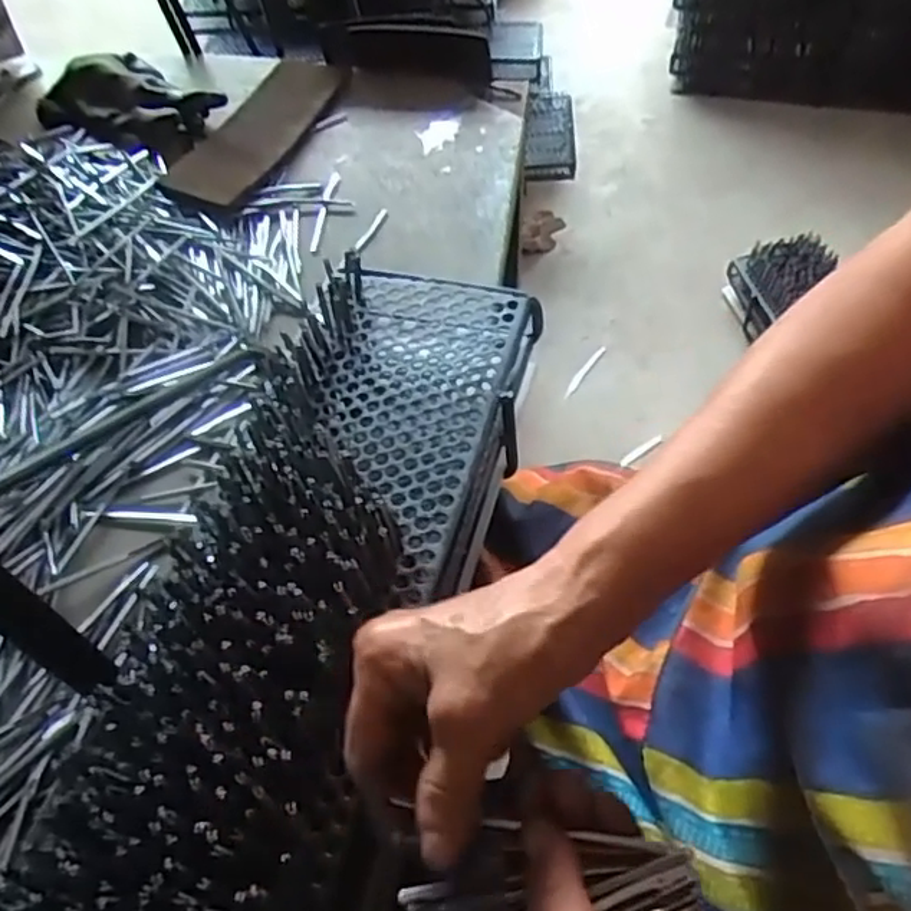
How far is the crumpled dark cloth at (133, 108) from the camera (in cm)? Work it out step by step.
Edges: (50, 87), (205, 133)
Actual size ≈ 16.6 cm
Size in pixels = sqrt((205 - 50)^2 + (133 - 87)^2) = 162 px
Focal length ≈ 810 px
Distance from the camera = focal length * actual size / size in pixels = 810 * 16.6 / 162 = 83.0 cm
